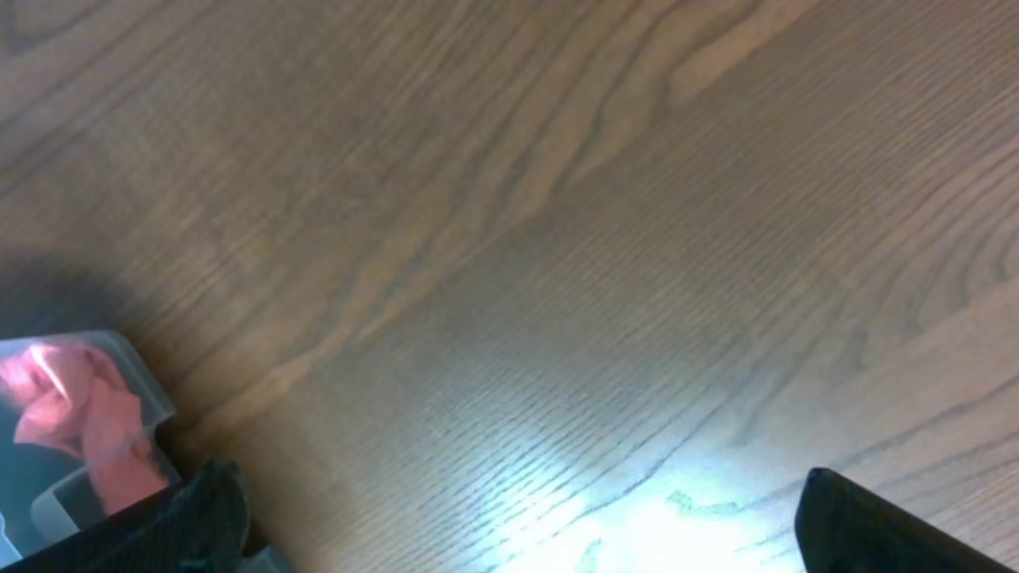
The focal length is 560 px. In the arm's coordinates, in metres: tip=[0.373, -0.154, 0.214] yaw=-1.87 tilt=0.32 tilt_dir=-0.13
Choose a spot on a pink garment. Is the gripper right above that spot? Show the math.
Pink garment: at (59, 379)
Spot straight below the gripper: (546, 324)
Gap right in the image ~ -0.250 m
Gap up in the image ~ -0.024 m
Image right, in the arm's axes = (cos(yaw), sin(yaw)) = (cos(-1.87), sin(-1.87)) = (-0.295, -0.956)
Image up, in the arm's axes = (-sin(yaw), cos(yaw)) = (0.956, -0.295)
Move = gap right * image right + gap up * image up = -0.250 * (-0.295, -0.956) + (-0.024) * (0.956, -0.295) = (0.051, 0.246) m
Goal = tip + move = (0.373, -0.154) + (0.051, 0.246) = (0.424, 0.092) m
Distance to move = sqrt(0.051**2 + 0.246**2) = 0.251 m
Lined up (within 0.02 m)? 0.251 >= 0.02, so no
